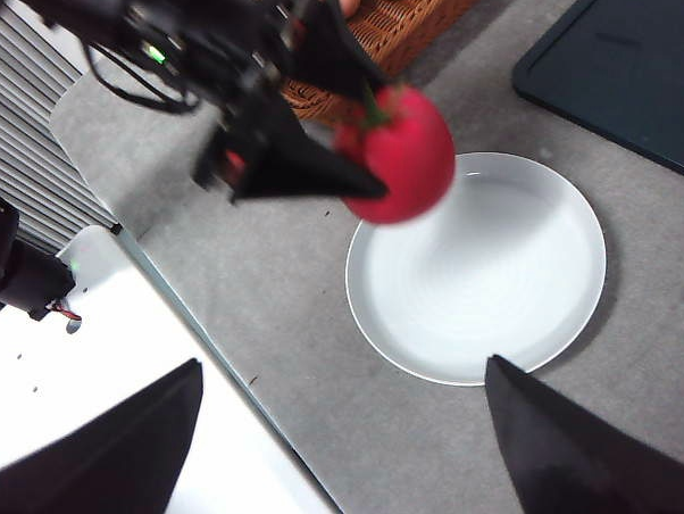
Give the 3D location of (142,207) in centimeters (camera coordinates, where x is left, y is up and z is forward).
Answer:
(21.7, 5.4, 56.0)

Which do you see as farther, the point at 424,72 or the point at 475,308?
the point at 424,72

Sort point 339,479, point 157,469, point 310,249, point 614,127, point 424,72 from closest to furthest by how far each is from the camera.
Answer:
point 157,469 → point 339,479 → point 614,127 → point 310,249 → point 424,72

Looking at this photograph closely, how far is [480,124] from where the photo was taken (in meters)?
0.44

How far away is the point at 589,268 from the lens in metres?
0.35

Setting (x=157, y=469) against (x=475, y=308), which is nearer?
(x=157, y=469)

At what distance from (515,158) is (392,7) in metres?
0.24

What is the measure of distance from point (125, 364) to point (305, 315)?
18.1 centimetres

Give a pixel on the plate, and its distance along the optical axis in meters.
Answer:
(507, 287), 0.369 meters

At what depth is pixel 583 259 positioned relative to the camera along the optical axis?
35.4 cm

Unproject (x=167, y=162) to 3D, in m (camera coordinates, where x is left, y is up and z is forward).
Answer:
(0.196, 0.107, 0.578)

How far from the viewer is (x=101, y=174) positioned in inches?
24.18

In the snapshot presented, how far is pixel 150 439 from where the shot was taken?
0.10 m

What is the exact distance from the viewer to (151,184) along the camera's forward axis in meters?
0.57

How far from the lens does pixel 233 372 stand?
43.4cm

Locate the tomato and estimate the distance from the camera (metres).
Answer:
[401,154], 0.272 metres

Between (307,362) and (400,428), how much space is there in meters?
0.09

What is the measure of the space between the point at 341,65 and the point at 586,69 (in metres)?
0.24

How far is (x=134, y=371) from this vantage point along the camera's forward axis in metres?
0.47
